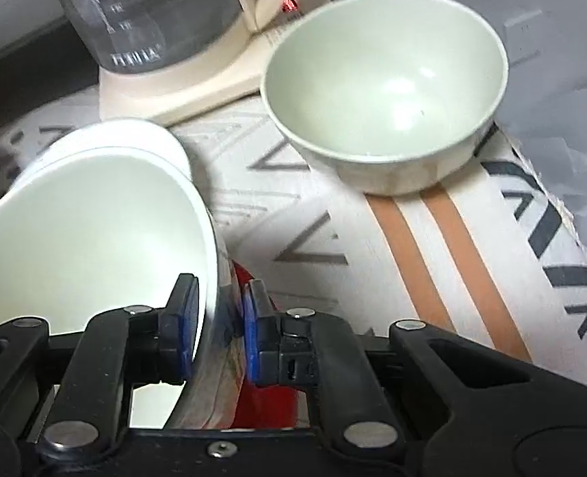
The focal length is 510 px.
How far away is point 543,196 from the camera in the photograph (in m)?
0.29

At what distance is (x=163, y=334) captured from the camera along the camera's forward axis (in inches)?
3.97

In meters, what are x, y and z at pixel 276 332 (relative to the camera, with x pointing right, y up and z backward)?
(-0.003, -0.019, -0.104)

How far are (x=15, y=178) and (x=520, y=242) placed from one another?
0.42 m

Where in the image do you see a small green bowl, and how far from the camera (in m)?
(386,84), 0.351 m

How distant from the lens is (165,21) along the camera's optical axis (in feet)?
1.08

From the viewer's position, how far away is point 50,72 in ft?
1.58

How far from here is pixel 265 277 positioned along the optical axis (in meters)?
0.31

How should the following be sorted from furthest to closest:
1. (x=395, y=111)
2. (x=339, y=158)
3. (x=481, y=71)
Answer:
(x=395, y=111) → (x=481, y=71) → (x=339, y=158)

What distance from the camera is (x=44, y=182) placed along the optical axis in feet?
0.61

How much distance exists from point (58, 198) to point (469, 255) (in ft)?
0.73

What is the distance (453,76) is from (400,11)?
2.28 inches

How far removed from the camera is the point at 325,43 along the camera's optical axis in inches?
13.04

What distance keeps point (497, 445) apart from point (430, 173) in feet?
0.75

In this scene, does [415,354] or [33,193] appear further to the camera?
[33,193]

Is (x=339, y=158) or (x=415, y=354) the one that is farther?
(x=339, y=158)

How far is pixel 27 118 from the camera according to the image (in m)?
0.45

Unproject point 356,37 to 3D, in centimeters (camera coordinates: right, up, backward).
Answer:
(4.6, 13.8, -33.3)
